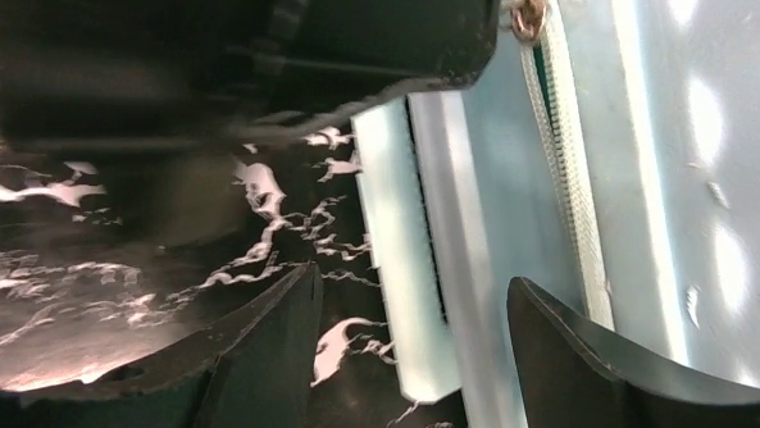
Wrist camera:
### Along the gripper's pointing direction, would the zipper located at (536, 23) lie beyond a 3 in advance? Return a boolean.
False

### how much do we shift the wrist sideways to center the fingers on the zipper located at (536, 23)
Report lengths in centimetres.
3.2 cm to the right.

